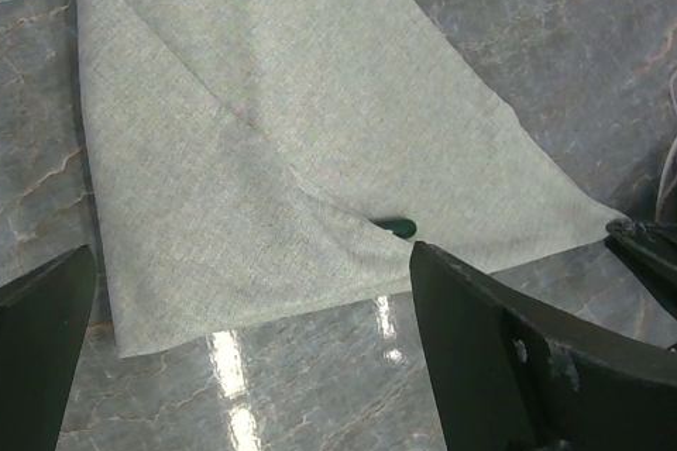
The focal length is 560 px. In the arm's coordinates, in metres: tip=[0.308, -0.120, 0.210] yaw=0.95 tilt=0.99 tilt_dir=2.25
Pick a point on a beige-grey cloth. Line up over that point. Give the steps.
Beige-grey cloth: pixel (275, 100)
Spot straight below the gripper: (136, 238)
Error right in the picture ≈ 0.094 m
Error up in the picture ≈ 0.090 m
Picture right, in the arm's axes = (cos(yaw), sin(yaw)) = (cos(0.95), sin(0.95)) = (0.582, 0.813)
Picture up, in the arm's axes = (-sin(yaw), cos(yaw)) = (-0.813, 0.582)
Move = error right × picture right + error up × picture up = 0.094 × (0.582, 0.813) + 0.090 × (-0.813, 0.582) = (-0.018, 0.129) m
Goal = tip + move = (0.308, -0.120) + (-0.018, 0.129) = (0.290, 0.009) m
Length of the move = √((-0.018)² + 0.129²) = 0.130 m
Lined up before the move (within 0.02 m)? 0.130 ≥ 0.02, so no
